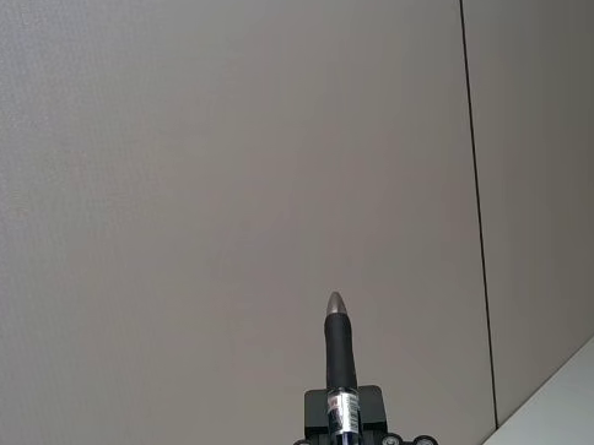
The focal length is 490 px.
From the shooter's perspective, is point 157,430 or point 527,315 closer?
point 157,430

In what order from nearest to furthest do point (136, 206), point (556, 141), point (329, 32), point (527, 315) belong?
point (136, 206), point (329, 32), point (527, 315), point (556, 141)

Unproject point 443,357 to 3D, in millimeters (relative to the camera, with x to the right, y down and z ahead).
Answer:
(135, 124, 433)

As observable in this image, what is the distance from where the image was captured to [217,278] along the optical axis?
0.930 feet

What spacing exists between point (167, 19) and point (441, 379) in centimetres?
36.4

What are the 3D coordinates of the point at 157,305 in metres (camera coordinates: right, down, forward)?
(-0.074, 0.045, 0.259)

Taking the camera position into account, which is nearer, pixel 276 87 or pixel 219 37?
pixel 219 37

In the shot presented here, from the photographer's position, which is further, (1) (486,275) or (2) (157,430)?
(1) (486,275)

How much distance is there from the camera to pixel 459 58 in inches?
17.71

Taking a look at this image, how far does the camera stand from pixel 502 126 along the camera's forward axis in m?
0.50

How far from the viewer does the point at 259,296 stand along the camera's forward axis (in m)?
0.30

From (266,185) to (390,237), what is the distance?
12.7 centimetres

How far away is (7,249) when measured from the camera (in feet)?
0.71

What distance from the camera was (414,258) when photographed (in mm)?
404

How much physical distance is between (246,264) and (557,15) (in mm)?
540

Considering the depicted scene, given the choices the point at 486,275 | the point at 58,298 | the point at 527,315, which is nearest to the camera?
the point at 58,298

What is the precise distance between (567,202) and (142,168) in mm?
567

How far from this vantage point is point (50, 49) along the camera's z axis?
0.747 feet

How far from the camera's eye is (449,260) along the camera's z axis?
0.44 metres

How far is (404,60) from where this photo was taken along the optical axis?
397 mm

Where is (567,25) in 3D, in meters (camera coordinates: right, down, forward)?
(0.348, -0.254, 0.607)

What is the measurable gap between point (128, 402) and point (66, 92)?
155 millimetres

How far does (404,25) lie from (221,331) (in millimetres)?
285
